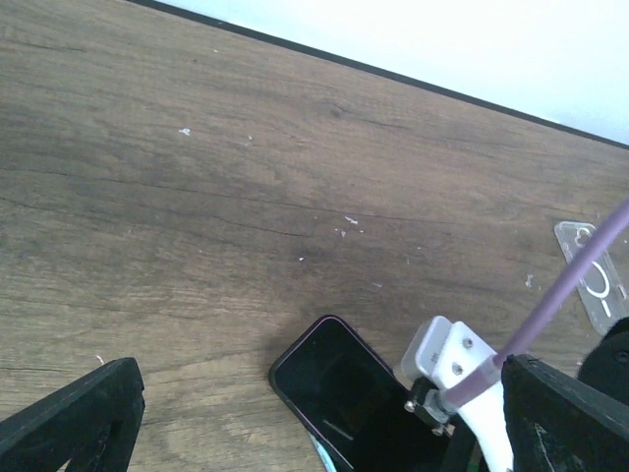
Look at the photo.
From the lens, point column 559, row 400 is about 7 cm away.
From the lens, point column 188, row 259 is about 32 cm away.
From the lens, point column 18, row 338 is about 25 cm away.
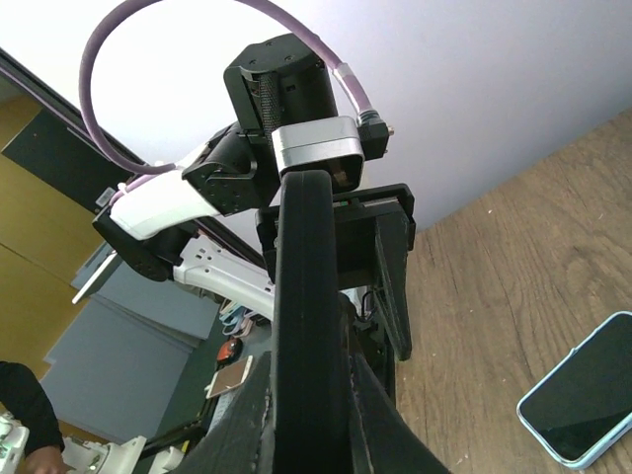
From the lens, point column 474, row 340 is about 50 cm away.
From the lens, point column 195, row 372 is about 338 cm away.
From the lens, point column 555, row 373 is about 39 cm away.
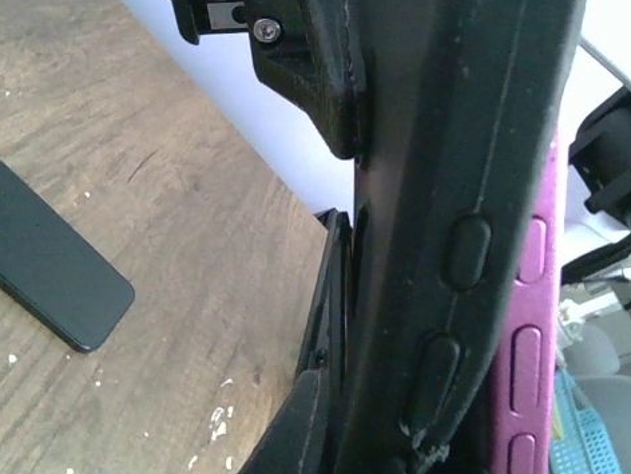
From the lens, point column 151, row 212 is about 50 cm away.
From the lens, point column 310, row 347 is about 58 cm away.
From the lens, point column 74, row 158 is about 46 cm away.
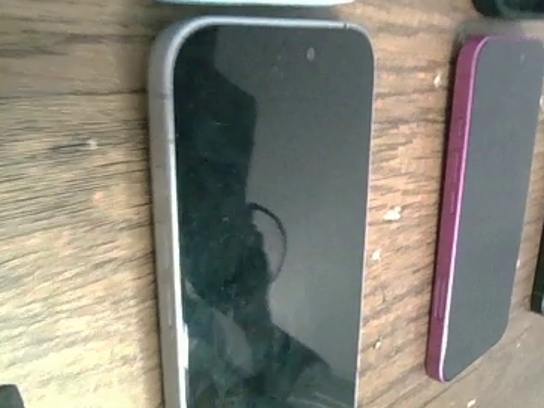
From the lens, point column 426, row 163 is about 22 cm away.
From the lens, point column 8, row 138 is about 11 cm away.
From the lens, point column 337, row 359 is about 18 cm away.
